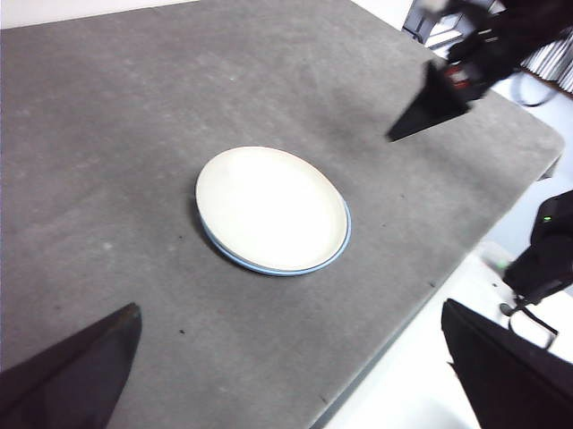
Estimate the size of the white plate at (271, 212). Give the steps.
Actual size: about 20.5 cm
Opposite edges: (200, 176), (344, 248)
Size in pixels = sqrt((344 - 200)^2 + (248 - 176)^2) = 161 px
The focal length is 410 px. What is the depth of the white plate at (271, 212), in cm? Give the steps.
Depth = focal length * actual size / size in pixels = 410 * 20.5 / 161 = 52.2 cm
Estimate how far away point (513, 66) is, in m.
0.425
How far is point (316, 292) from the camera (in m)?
0.491
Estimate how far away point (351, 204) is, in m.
0.607
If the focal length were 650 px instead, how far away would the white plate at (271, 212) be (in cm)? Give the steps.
Depth = focal length * actual size / size in pixels = 650 * 20.5 / 161 = 82.8 cm
